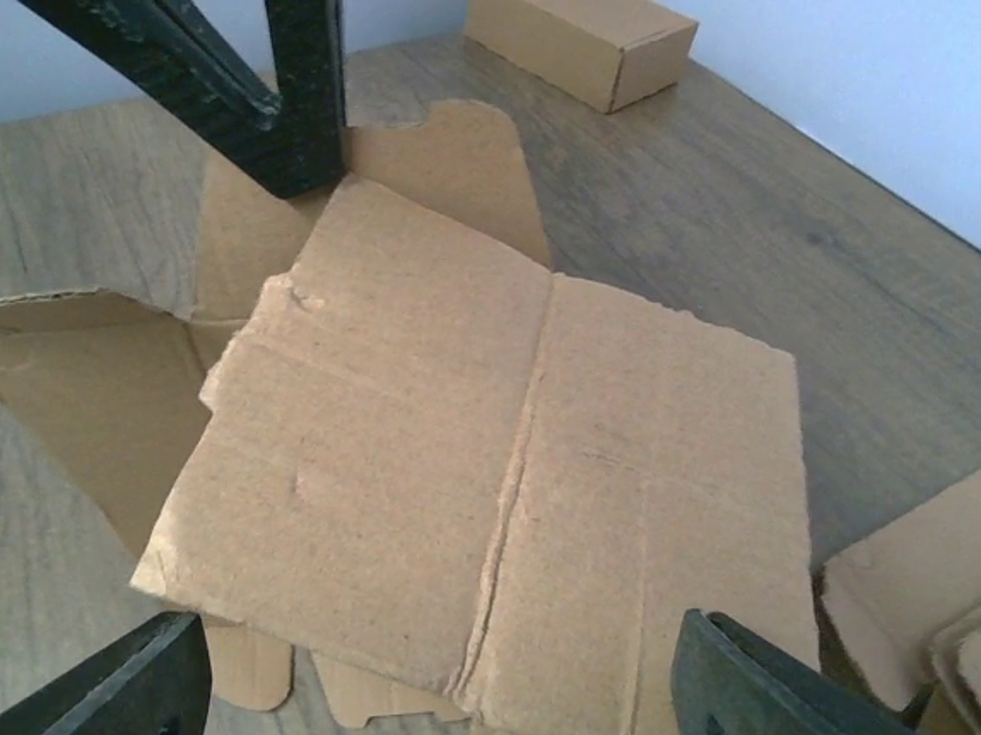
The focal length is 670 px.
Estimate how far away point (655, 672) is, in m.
0.097
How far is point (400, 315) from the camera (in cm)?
11.7
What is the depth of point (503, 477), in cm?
10.9
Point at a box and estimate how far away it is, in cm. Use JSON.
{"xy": [610, 52], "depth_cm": 51.8}
